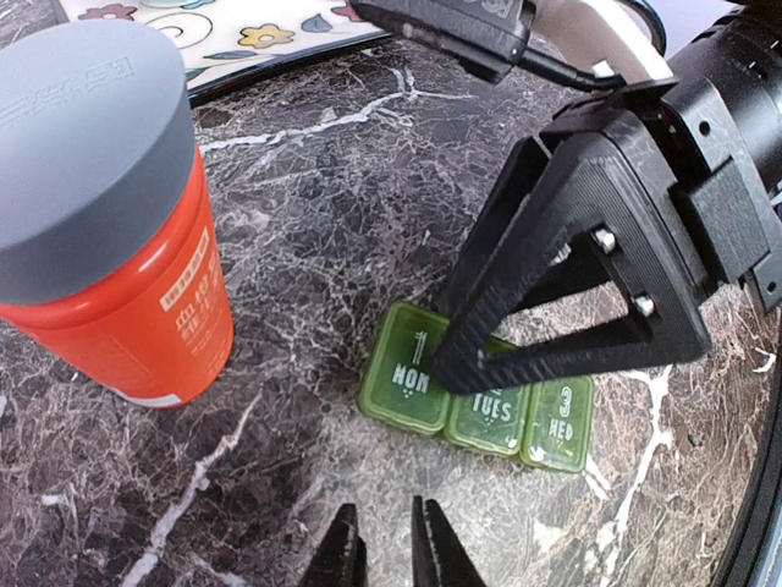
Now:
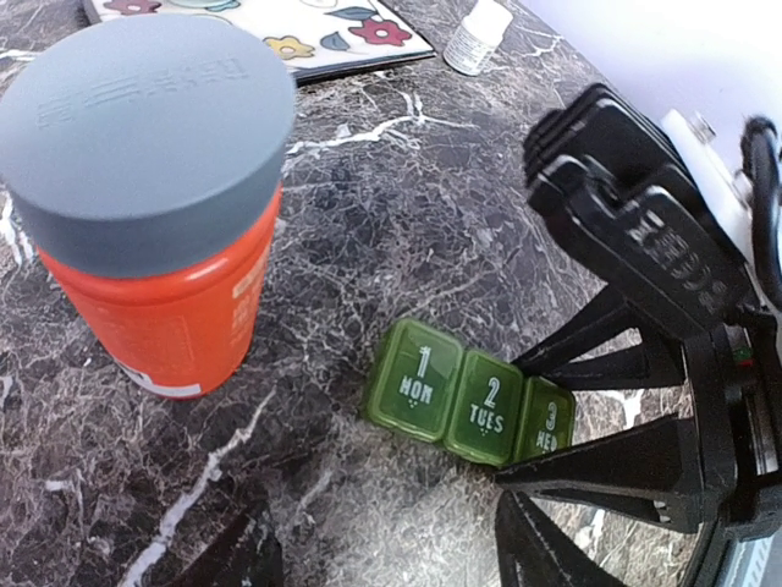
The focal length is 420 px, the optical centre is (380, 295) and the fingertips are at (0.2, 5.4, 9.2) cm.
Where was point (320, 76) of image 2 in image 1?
[300, 61]
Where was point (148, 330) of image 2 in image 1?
[83, 351]
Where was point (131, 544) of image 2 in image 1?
[124, 556]
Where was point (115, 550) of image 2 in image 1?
[109, 562]
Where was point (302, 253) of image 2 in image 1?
[286, 247]
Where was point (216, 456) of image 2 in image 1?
[203, 465]
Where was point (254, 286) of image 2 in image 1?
[197, 293]
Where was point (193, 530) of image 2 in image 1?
[184, 540]
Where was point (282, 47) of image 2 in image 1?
[261, 35]
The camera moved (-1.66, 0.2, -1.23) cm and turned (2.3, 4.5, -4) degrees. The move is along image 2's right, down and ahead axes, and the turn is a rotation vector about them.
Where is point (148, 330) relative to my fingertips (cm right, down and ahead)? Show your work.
Match in image 1: (83, 351)
Lens distortion: too large to triangulate
Estimated depth: about 7.3 cm
Right of the camera: about -4.5 cm
Down from the camera: about 0.7 cm
Offset = (right, down, depth) - fingertips = (-4.5, 0.7, 7.3) - (0.2, 5.4, 9.2) = (-4.7, -4.7, -1.9) cm
If I closed now, would that point be between the fingertips? no
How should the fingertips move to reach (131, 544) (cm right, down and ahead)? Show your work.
Match in image 1: (124, 556)
Lens distortion: too large to triangulate
Estimated depth: about 10.4 cm
Right of the camera: about -8.2 cm
Down from the camera: about 8.2 cm
Offset = (right, down, depth) - fingertips = (-8.2, 8.2, 10.4) - (0.2, 5.4, 9.2) = (-8.4, 2.8, 1.2) cm
If I closed now, would that point be between the fingertips? no
